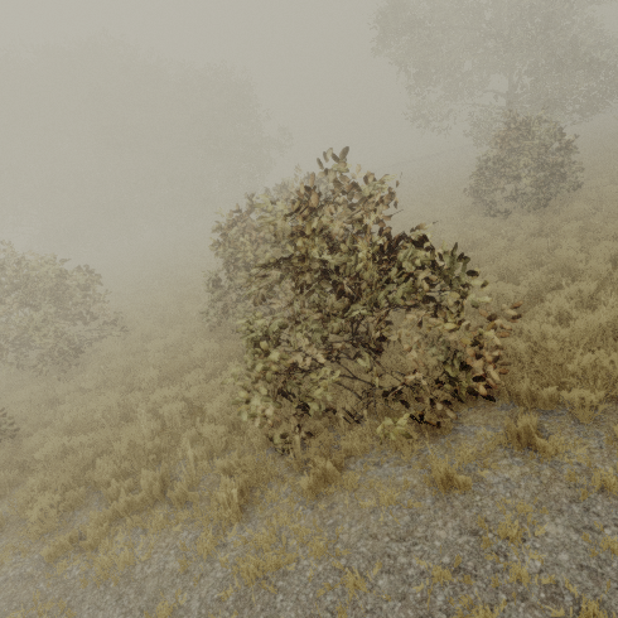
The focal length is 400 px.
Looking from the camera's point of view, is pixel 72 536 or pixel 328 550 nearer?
pixel 328 550

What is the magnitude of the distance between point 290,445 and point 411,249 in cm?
324

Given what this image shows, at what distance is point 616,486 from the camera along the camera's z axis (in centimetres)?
412

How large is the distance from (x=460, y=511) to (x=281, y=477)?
2.27 metres

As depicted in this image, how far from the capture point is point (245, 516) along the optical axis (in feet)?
16.9

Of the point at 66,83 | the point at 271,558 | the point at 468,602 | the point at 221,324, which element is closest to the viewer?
the point at 468,602

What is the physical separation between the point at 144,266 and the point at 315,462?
70.1 ft

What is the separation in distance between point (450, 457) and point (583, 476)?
1.34 metres

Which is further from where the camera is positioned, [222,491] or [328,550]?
[222,491]

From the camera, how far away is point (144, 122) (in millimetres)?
31302

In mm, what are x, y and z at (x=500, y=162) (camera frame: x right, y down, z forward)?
(6454, -4995, 13213)

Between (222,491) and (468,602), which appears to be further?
(222,491)

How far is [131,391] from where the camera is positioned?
9510 mm

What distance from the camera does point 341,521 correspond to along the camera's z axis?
470 centimetres

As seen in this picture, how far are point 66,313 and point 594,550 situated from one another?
12.9 metres

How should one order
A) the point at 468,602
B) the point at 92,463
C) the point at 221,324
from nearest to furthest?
the point at 468,602
the point at 92,463
the point at 221,324

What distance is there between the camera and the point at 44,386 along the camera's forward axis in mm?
10186

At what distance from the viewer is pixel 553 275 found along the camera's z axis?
27.2ft

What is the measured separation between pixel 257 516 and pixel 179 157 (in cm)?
3411

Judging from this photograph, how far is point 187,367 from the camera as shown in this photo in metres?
9.15

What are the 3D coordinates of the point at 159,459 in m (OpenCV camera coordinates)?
(-2.43, 2.41, 6.81)

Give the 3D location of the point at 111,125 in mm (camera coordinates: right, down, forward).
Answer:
(-14489, -13531, 28558)

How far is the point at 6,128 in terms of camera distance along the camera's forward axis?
1216 inches
